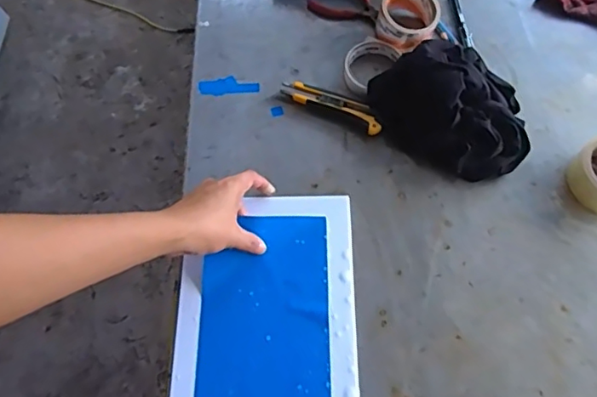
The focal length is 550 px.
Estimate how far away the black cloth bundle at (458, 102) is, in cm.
73.8
